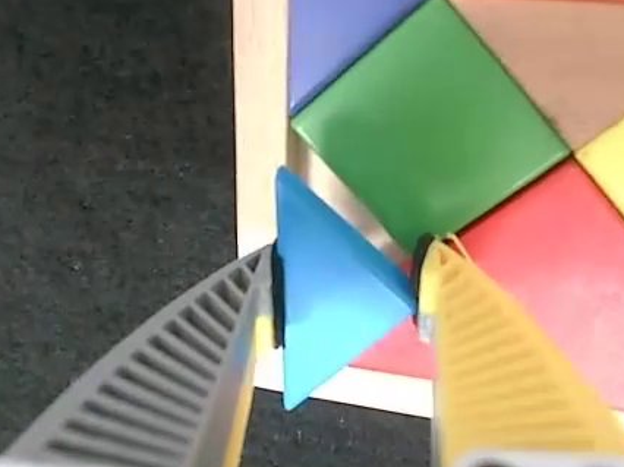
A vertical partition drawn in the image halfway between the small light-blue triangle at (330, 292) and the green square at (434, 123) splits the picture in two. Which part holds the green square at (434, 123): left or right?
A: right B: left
A
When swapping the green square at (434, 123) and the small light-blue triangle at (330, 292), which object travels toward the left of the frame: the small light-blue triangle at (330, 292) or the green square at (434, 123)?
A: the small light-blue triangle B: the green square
B
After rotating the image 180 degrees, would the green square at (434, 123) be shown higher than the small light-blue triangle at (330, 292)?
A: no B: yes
A
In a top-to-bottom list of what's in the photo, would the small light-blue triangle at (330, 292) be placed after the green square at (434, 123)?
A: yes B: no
A
